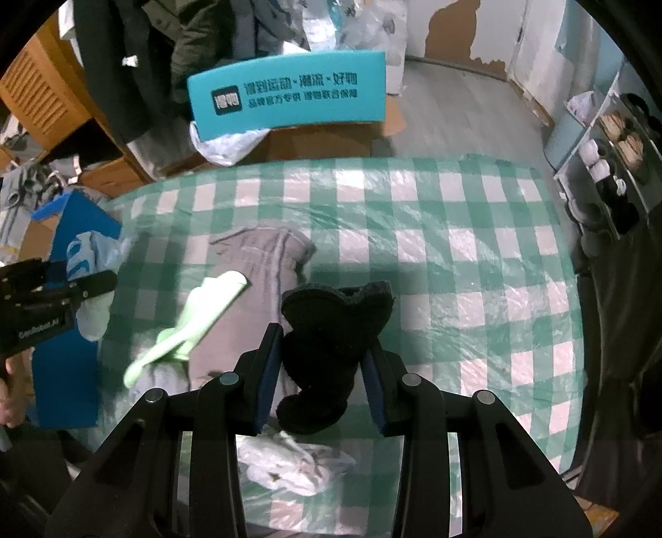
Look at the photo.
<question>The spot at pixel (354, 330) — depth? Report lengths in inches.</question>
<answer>4.0</answer>
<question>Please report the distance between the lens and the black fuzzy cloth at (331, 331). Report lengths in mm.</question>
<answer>104</answer>
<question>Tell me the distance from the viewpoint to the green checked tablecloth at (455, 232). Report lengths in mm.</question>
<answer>250</answer>
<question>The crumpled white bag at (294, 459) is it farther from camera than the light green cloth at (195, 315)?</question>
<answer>No.</answer>
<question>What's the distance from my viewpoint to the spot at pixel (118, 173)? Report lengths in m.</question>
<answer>0.674</answer>
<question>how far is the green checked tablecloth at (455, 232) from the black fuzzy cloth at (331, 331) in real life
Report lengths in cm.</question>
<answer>21.4</answer>
